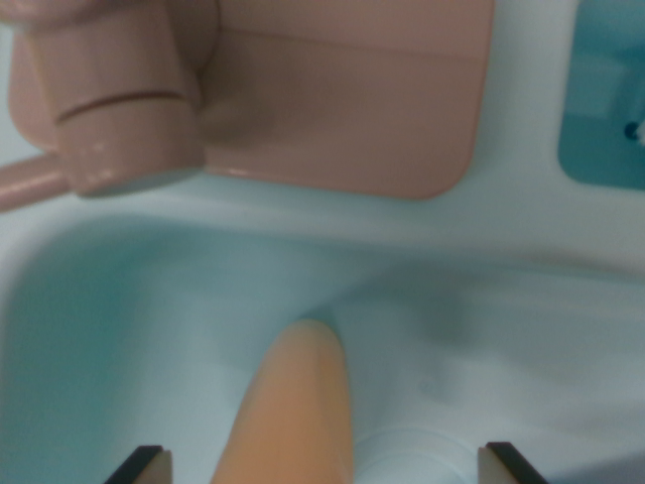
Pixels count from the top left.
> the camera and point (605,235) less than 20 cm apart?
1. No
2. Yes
2
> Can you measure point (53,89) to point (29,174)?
13 mm
